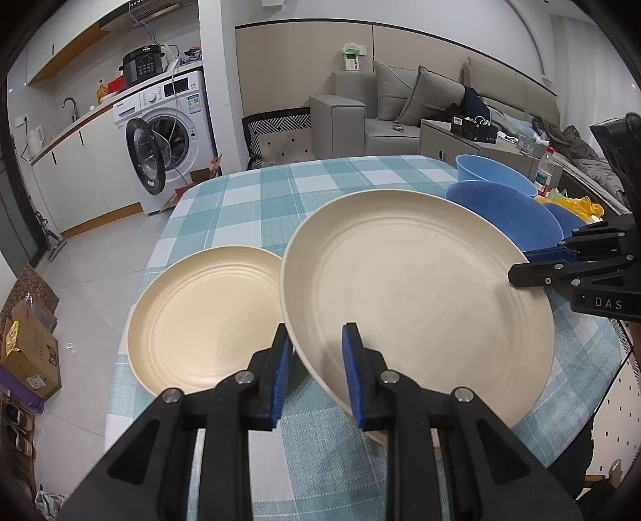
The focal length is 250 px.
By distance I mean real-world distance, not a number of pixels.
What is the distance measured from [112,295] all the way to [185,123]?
100.4cm

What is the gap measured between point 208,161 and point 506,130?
196.1 cm

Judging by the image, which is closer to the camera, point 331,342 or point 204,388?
point 331,342

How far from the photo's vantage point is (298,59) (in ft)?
4.399

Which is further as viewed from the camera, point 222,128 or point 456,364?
point 222,128

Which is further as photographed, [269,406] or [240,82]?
[240,82]

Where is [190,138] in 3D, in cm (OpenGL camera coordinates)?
(-74.7, 74.7, -114.7)

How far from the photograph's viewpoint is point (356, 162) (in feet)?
1.851

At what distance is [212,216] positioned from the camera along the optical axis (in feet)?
1.342

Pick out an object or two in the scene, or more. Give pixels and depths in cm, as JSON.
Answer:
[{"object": "large cream plate", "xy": [417, 293], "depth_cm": 16.3}, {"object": "checked worktop", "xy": [281, 200], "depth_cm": 42.9}]

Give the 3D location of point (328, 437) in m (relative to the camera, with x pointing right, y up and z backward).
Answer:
(0.008, -0.132, -0.156)

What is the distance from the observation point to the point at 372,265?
174mm

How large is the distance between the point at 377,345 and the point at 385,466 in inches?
4.13

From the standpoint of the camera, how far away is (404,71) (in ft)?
4.195

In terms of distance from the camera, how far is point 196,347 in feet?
0.706

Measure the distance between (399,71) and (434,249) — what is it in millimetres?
1812

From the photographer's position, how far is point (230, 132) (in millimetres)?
1220

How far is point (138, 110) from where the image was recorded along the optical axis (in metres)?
0.911
